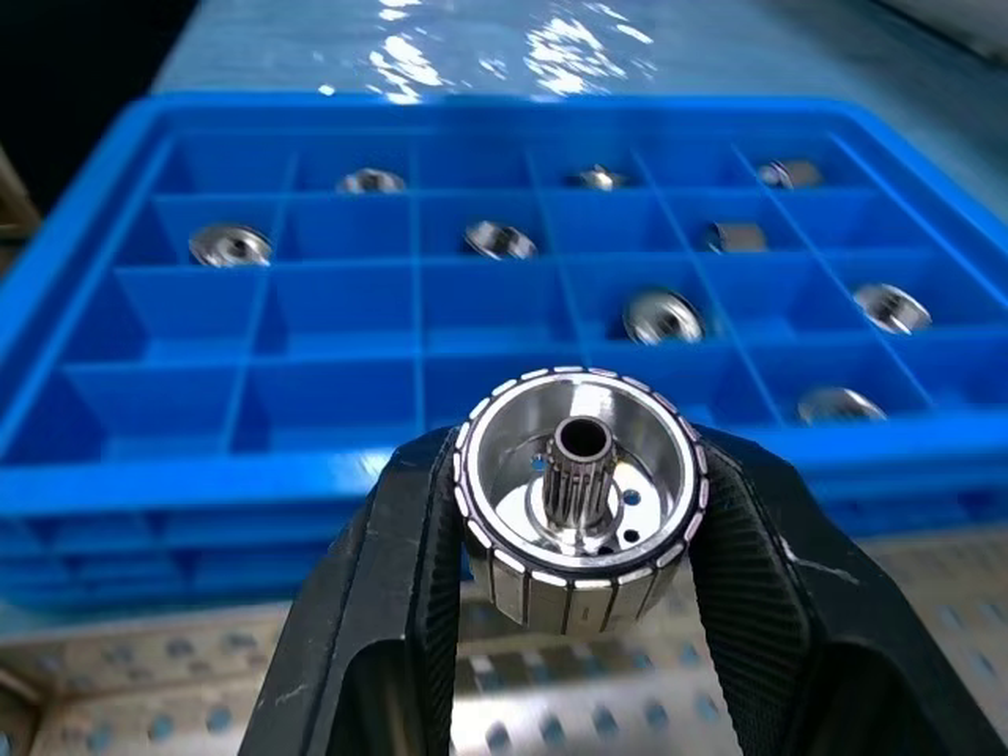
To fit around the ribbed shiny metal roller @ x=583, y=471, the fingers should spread 32 mm.
